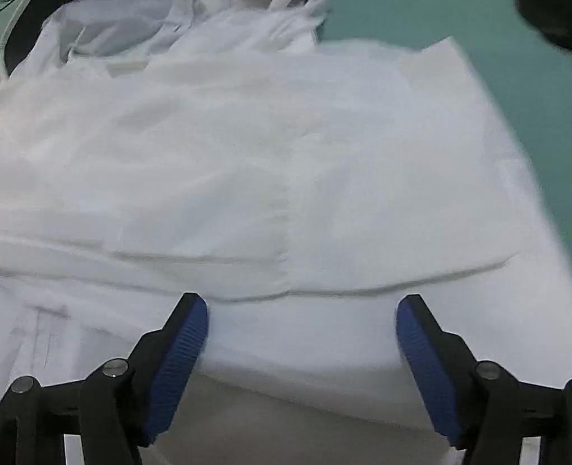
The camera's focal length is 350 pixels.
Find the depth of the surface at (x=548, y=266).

5 in.

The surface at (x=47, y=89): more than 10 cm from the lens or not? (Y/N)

Y.

